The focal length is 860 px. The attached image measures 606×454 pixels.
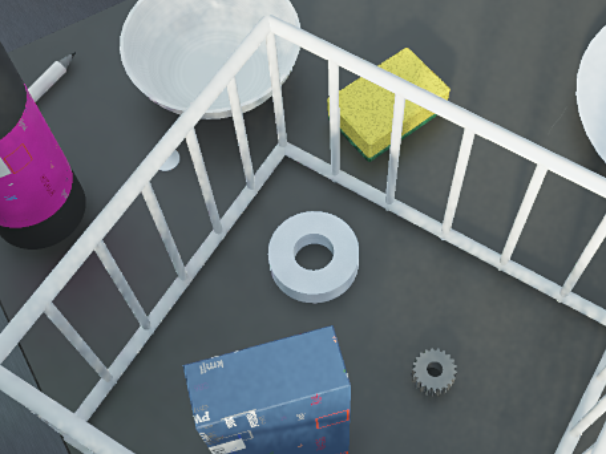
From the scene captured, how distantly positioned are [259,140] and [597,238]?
1.002ft

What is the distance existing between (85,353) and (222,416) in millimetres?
164

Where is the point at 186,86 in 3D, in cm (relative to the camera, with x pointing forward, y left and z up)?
(76.7, 10.2, 12.4)

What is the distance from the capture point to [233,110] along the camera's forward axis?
0.608m

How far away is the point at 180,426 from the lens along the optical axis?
25.13 inches

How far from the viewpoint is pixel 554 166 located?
0.526 metres

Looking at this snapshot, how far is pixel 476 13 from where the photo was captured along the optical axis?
2.614ft

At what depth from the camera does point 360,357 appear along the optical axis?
655 mm

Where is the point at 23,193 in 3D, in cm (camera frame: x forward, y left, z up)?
(63.3, 20.1, 2.4)

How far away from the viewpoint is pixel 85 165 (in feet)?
2.430

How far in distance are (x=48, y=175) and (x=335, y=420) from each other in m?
0.285

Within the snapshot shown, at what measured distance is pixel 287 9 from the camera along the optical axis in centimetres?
74.7

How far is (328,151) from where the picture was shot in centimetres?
73.7

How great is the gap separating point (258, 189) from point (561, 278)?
25.5 centimetres

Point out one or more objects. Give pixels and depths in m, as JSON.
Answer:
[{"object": "box", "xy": [273, 405], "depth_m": 0.459}, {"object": "bowl", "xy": [202, 37], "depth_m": 0.789}, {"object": "sponge", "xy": [376, 105], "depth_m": 0.719}]
